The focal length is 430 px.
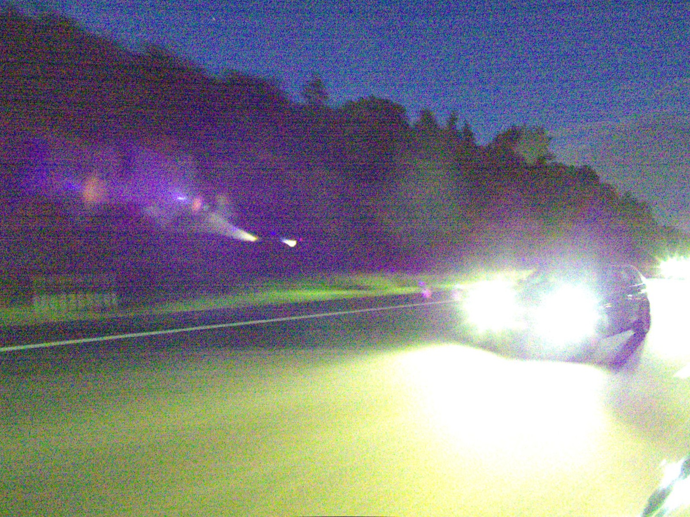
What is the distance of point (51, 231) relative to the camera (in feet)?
46.8

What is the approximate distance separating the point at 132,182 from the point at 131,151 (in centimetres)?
274

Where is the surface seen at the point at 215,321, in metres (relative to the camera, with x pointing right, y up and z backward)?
(-2.93, -1.37, -9.72)

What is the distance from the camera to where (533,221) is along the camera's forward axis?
128 ft

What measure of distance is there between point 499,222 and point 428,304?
27.4 m

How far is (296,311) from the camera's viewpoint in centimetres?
1132

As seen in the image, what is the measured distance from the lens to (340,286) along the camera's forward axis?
1711cm

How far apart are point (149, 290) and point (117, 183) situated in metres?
5.71

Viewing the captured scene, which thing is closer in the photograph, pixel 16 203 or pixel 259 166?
pixel 16 203

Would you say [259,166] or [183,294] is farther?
[259,166]

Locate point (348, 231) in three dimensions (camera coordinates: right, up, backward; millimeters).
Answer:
(215, 1476, -24203)

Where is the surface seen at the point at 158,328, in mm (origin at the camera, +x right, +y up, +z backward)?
(-3835, -1393, -8845)

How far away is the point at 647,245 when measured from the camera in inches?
2255

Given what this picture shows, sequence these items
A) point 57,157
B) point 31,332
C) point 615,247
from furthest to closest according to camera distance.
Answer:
point 615,247 > point 57,157 > point 31,332

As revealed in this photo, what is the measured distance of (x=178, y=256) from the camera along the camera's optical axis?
16.1 m

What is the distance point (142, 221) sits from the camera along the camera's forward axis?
16.9m

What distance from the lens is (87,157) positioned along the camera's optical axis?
1697 centimetres

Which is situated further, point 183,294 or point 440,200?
point 440,200

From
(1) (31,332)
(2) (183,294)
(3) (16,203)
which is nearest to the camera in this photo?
(1) (31,332)

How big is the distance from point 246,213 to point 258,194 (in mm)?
1395

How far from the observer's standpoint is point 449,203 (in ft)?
106

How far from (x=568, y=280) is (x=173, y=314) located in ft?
30.5

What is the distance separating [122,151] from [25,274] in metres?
7.49
